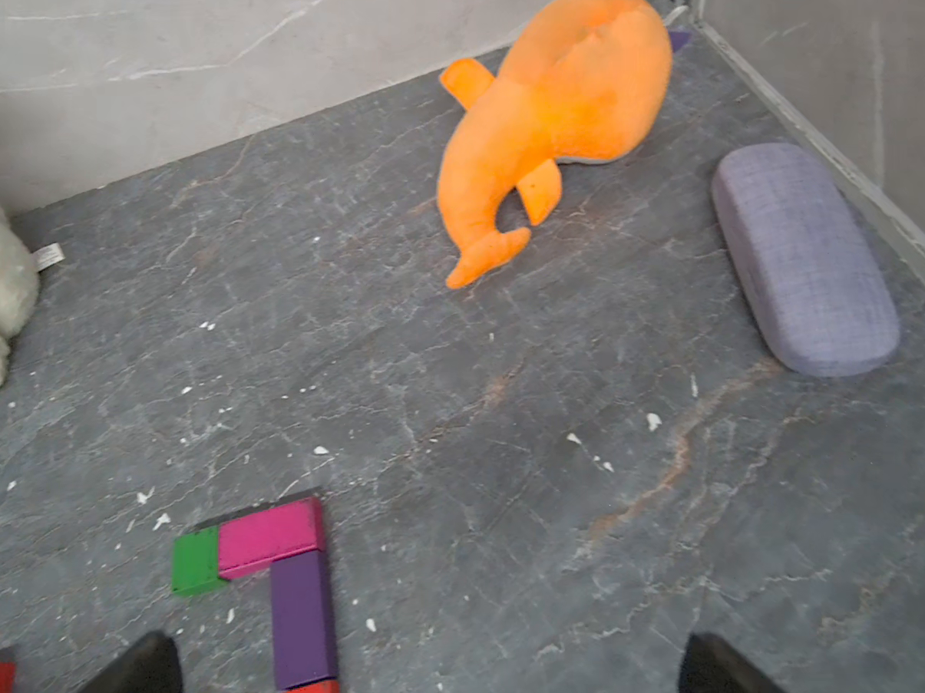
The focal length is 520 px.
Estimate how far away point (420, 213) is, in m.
0.415
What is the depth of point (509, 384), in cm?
33.3
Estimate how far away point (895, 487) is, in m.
0.265
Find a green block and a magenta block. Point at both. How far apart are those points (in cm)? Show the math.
Green block: pixel (196, 549), depth ≈ 30.5 cm
Magenta block: pixel (273, 534), depth ≈ 30.1 cm
Offset across the image ≈ 4.8 cm
Depth offset = 30.5 - 30.1 = 0.4 cm
Total distance = sqrt(offset across the image^2 + depth offset^2) = sqrt(4.8^2 + 0.4^2) = 4.8 cm
